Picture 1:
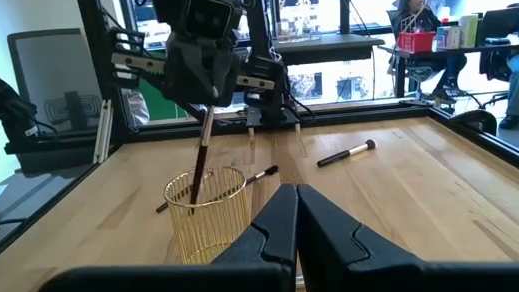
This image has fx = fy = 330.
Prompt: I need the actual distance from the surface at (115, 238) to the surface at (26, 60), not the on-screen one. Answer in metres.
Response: 1.67 m

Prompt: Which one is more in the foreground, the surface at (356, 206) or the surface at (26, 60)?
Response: the surface at (356, 206)

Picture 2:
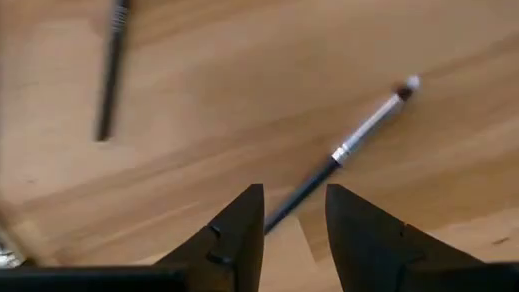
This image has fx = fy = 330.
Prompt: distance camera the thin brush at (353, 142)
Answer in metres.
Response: 0.15 m

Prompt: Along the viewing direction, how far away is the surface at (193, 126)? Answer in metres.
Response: 0.16 m

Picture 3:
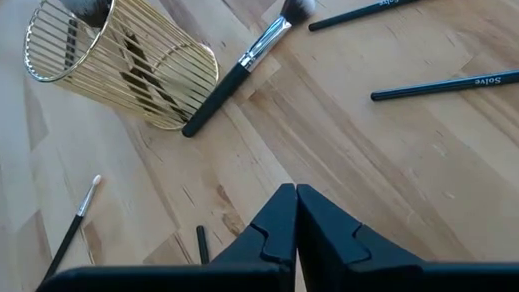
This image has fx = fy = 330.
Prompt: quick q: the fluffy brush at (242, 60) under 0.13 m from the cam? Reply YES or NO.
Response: NO

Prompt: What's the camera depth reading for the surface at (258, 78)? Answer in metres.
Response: 0.24 m

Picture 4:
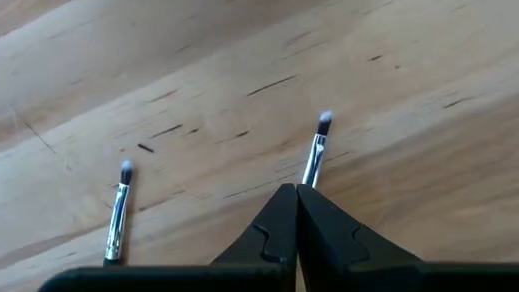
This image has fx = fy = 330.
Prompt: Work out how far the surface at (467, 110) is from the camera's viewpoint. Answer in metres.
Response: 0.12 m

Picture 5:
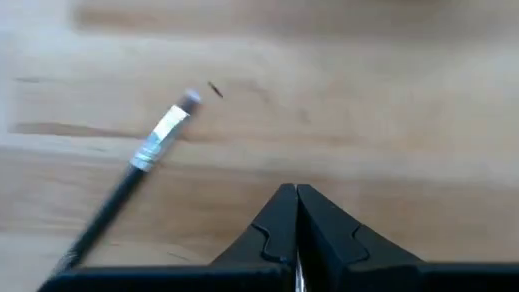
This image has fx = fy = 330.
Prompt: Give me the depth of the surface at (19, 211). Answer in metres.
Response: 0.14 m

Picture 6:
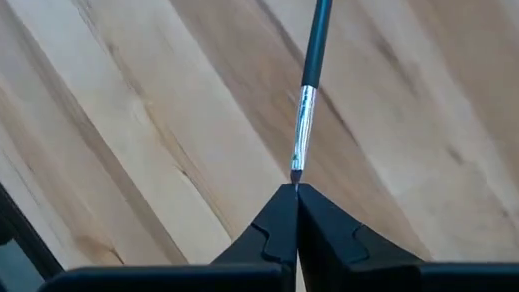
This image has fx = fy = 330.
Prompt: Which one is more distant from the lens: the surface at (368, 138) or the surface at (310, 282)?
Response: the surface at (368, 138)

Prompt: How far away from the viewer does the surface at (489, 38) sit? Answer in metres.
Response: 0.15 m

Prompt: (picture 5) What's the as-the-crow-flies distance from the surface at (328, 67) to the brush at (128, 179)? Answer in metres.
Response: 0.10 m

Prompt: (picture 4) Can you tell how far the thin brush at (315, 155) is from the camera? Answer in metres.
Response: 0.12 m

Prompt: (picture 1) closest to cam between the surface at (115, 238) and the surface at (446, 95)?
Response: the surface at (115, 238)

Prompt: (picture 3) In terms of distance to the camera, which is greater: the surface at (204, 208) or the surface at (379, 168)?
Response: the surface at (204, 208)

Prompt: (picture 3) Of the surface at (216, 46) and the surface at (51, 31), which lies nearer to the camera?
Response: the surface at (51, 31)

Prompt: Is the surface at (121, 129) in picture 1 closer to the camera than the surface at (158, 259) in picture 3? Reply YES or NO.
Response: NO

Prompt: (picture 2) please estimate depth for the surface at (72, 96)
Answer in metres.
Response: 0.16 m

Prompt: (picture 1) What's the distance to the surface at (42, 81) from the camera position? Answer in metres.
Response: 1.70 m

